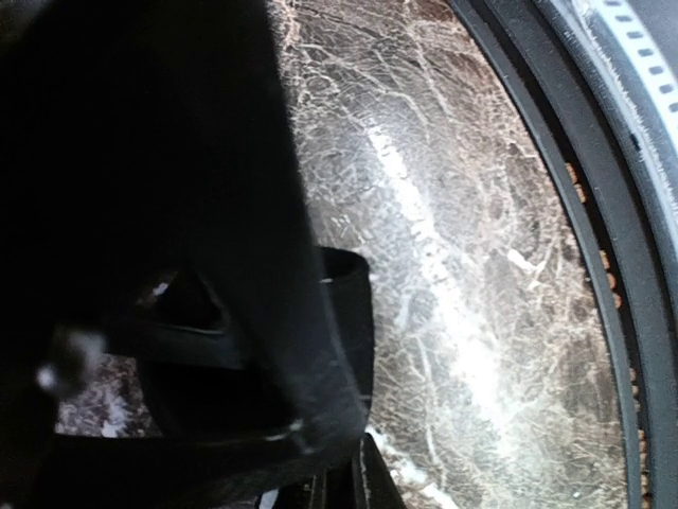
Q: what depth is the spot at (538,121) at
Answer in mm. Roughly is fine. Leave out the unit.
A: 114
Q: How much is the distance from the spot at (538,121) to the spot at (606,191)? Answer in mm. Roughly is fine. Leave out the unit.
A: 39
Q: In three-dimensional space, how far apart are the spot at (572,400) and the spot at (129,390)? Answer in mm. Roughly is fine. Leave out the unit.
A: 153
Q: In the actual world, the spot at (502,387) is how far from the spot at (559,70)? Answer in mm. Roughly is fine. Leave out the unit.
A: 127
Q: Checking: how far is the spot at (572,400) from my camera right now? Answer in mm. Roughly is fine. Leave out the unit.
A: 104
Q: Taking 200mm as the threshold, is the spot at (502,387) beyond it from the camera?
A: No
